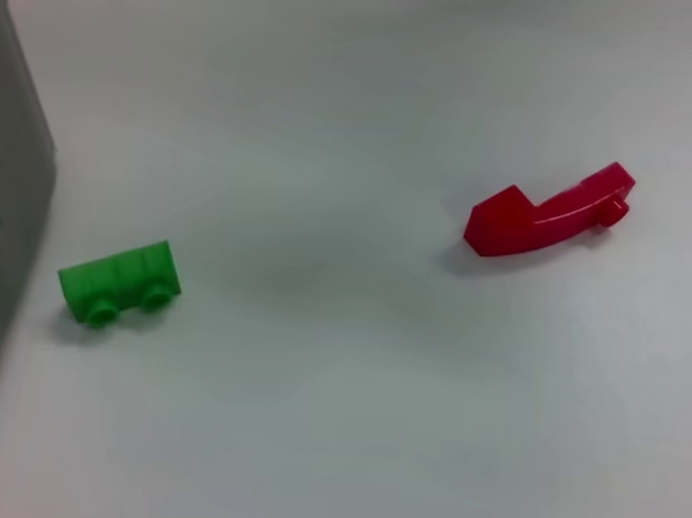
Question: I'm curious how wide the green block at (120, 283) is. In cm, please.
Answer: 1.7 centimetres

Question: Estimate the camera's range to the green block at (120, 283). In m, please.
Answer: Close to 0.225 metres.

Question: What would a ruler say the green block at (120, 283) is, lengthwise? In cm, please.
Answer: About 3.1 centimetres, I think.

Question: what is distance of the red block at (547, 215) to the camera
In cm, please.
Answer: 23.6 centimetres or so.

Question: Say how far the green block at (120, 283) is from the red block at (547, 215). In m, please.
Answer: It's about 0.123 metres.

